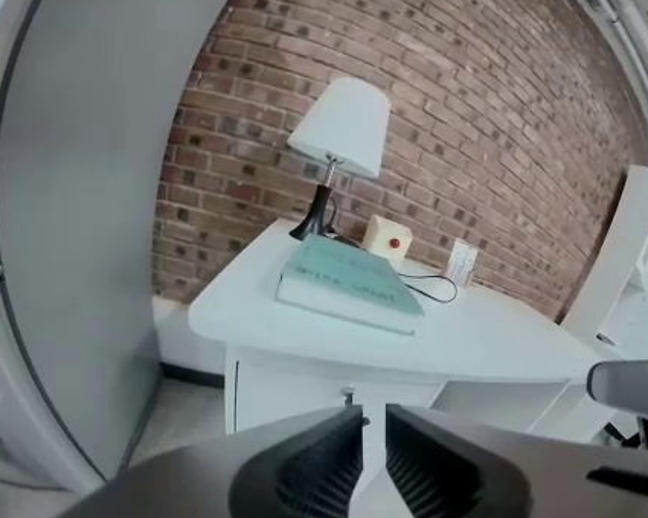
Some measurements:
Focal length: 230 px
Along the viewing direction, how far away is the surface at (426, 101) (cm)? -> 61.6 cm.
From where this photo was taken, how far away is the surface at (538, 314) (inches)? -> 27.3 in.
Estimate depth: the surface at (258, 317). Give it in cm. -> 19.5 cm.
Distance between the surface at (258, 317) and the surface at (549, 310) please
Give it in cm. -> 156.3 cm.
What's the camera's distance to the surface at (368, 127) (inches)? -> 16.4 in.
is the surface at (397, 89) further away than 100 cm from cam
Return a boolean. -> False
